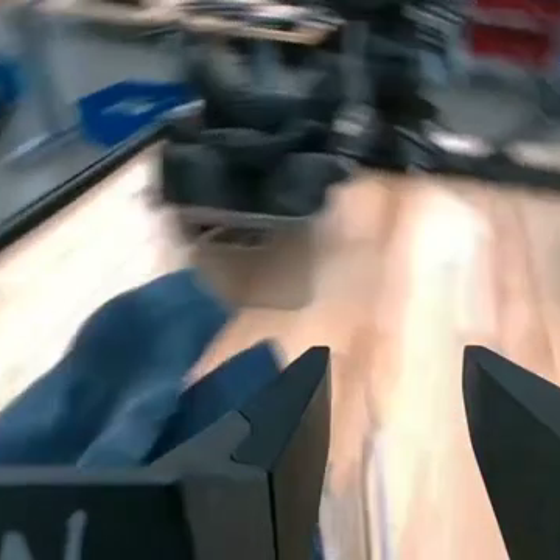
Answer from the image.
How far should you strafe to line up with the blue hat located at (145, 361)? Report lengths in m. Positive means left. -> +0.110
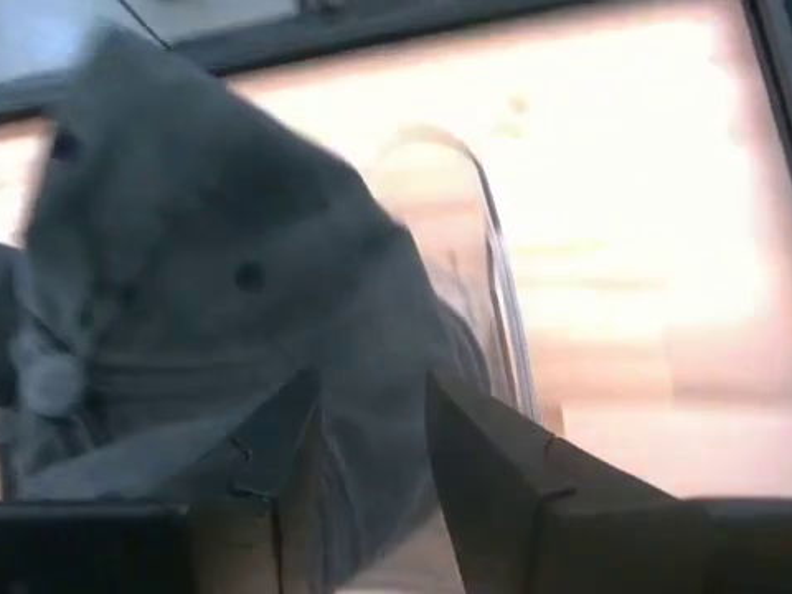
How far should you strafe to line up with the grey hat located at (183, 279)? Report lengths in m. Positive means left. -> +0.064
